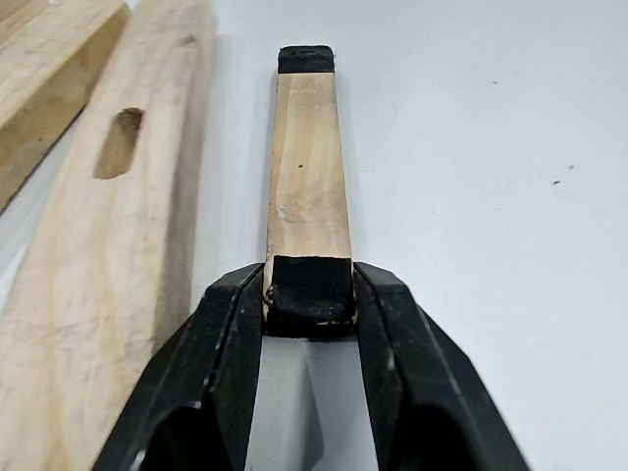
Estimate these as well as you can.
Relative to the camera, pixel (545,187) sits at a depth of 5.0 in.
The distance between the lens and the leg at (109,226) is 3.7 in.
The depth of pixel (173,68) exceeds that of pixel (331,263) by 1.4 in.
